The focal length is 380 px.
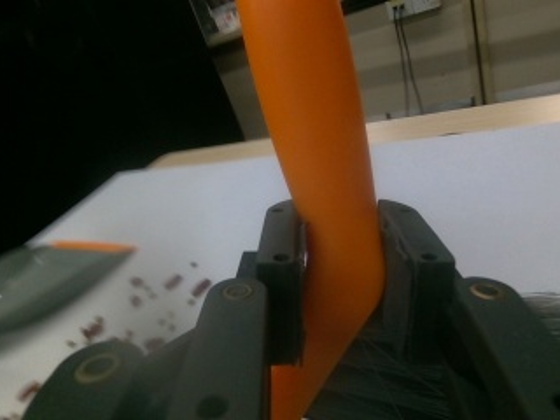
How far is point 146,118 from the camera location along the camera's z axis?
1510 millimetres

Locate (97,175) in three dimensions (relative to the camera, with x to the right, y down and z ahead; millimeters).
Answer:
(-647, -121, 1389)

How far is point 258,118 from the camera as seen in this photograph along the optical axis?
66.94 inches

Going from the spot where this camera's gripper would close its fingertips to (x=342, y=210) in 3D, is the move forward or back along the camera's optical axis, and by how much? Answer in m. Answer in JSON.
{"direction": "back", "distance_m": 0.028}

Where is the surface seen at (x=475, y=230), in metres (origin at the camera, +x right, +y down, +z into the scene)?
(0.130, 0.013, 0.246)

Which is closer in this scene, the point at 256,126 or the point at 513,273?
the point at 513,273

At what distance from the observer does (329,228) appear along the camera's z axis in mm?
85

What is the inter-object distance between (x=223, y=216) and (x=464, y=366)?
35.5 cm

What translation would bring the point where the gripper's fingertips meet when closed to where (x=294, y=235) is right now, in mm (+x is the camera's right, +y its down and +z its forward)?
(-13, -1, -28)

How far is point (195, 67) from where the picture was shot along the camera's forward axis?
4.483 feet

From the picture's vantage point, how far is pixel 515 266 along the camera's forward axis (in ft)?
0.69

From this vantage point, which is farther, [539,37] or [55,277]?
[539,37]

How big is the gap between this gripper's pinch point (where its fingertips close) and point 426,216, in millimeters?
189

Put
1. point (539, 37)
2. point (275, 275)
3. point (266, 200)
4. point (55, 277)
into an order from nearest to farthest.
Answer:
1. point (275, 275)
2. point (266, 200)
3. point (55, 277)
4. point (539, 37)

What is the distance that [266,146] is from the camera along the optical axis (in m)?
0.57

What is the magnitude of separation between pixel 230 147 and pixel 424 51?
98.0cm

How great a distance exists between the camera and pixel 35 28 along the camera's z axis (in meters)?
1.25

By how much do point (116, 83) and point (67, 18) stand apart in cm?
24.3

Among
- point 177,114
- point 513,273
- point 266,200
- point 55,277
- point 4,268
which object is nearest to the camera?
point 513,273

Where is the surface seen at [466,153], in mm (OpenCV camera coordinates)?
(163, -50, 322)

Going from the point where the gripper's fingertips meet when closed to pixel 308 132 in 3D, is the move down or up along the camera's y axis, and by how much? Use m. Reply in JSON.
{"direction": "up", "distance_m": 0.022}

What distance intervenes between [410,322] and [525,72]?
4.780 feet

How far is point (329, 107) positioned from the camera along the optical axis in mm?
78

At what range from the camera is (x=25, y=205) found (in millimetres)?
1202

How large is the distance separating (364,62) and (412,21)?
0.705 ft

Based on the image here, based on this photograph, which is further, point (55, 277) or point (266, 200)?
point (55, 277)

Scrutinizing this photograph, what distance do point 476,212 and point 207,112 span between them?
1349 mm
